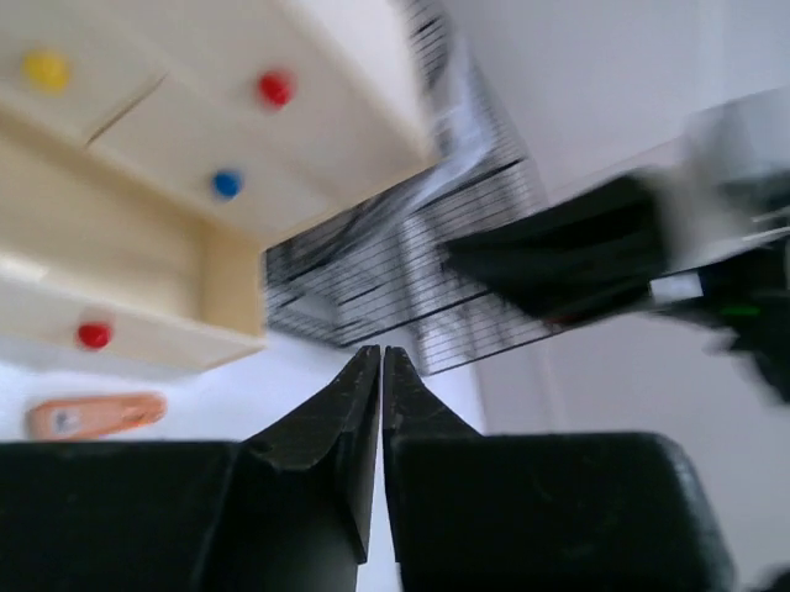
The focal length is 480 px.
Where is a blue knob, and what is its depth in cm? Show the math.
Pixel: (228, 181)
Edges: (227, 169), (227, 200)
Size in pixels = 200 - 169 = 31 px
True size ~ 2.0 cm
Distance = focal length * true size / size in pixels = 480 * 2.0 / 31 = 31.0 cm
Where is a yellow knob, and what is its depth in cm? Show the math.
Pixel: (45, 67)
Edges: (24, 70), (69, 70)
Size in pixels = 69 - 24 = 45 px
True size ~ 2.1 cm
Distance = focal length * true size / size in pixels = 480 * 2.1 / 45 = 22.4 cm
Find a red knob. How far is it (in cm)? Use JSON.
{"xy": [94, 336], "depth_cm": 29.7}
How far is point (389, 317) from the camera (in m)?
0.722
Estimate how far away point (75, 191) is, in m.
0.357
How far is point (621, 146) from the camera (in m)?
0.881
